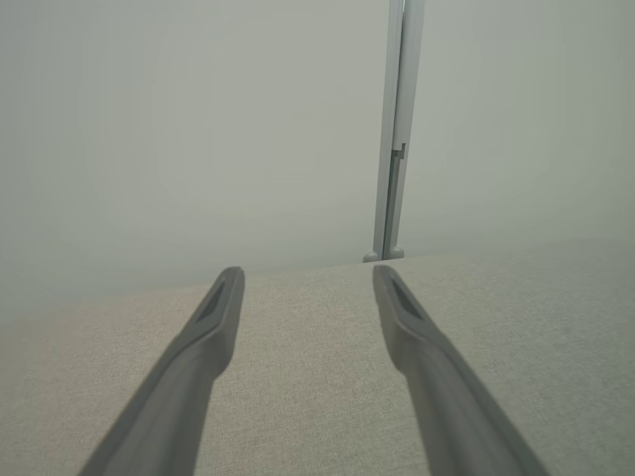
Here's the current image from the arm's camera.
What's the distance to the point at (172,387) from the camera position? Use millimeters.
66 mm
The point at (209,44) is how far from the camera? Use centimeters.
58.1 cm
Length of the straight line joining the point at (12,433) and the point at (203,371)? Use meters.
0.311 m
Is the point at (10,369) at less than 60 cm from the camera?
Yes
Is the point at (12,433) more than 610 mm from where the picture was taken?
No
